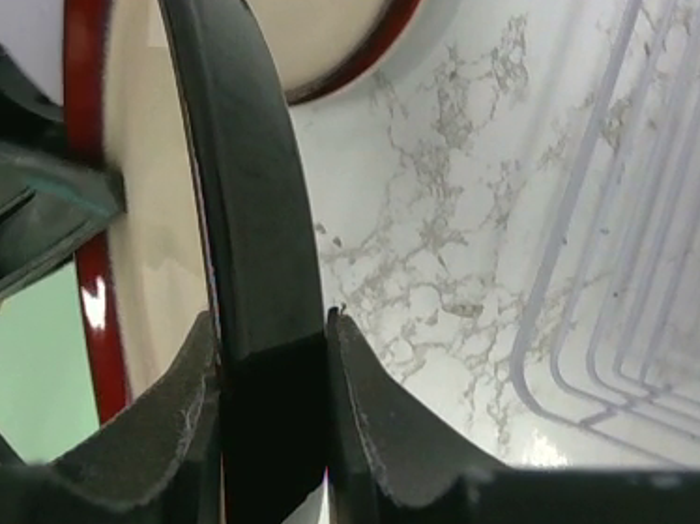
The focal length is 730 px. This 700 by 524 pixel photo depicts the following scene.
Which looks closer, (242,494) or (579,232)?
(242,494)

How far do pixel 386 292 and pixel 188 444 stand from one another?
401 mm

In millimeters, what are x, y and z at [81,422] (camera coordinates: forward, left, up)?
(626, 234, -139)

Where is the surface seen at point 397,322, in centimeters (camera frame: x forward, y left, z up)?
(47.4, -3.0, -3.8)

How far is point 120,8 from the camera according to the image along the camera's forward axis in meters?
0.211

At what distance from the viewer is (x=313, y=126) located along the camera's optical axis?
542 mm

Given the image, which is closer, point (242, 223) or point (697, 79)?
point (242, 223)

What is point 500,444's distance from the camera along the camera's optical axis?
1.389 ft

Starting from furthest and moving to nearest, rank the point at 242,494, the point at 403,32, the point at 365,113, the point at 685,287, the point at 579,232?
the point at 365,113 > the point at 403,32 > the point at 579,232 > the point at 685,287 > the point at 242,494

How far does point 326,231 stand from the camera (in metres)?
0.518

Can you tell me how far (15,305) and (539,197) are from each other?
520mm

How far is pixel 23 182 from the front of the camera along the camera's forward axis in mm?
245

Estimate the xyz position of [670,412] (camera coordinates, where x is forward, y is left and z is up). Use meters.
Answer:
(0.378, -0.158, -0.074)

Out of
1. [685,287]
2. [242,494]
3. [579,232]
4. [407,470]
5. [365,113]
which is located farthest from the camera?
[365,113]

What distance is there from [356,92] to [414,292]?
15.5 cm

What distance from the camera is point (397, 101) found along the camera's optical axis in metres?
0.503

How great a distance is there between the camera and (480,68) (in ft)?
1.547

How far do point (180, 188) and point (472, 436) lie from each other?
28.5 cm

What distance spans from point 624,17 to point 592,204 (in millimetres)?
111

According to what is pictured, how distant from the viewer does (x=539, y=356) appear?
0.419 m

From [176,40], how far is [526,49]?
0.384 meters

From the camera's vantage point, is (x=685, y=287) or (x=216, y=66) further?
(x=685, y=287)

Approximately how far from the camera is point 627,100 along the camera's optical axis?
416 millimetres
